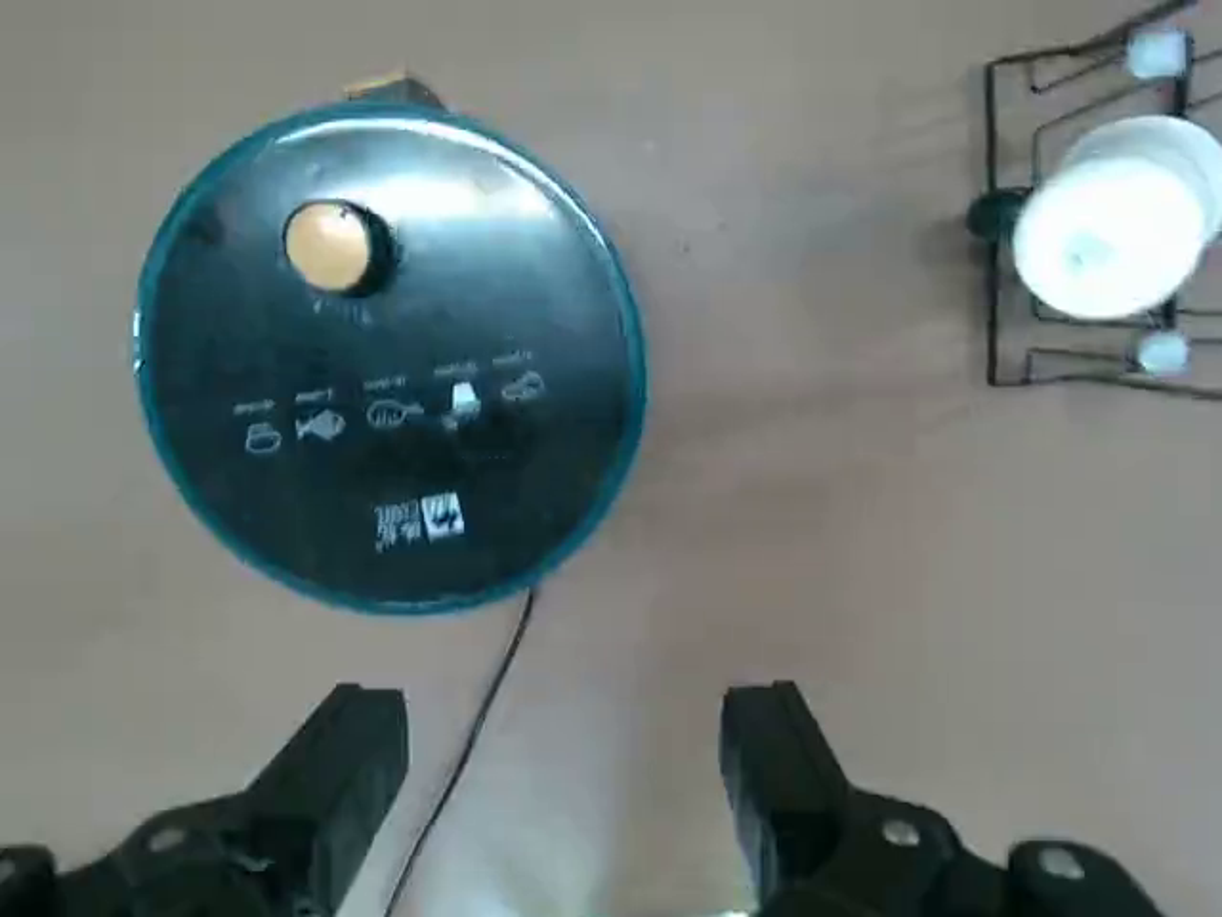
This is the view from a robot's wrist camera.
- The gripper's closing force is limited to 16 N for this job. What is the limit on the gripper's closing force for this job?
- 16 N.
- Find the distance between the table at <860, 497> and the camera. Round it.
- 0.58 metres
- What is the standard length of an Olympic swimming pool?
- An Olympic swimming pool is 50 metres long.
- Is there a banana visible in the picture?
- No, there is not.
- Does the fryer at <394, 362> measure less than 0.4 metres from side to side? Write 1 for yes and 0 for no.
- 1
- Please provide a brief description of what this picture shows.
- A round, dark appliance with a teal rim and a knob stands on a pale surface, with a black wire rack holding white objects at the upper right and two dark gripper fingers along the bottom edge.
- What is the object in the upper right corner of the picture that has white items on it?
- A black wire rack.
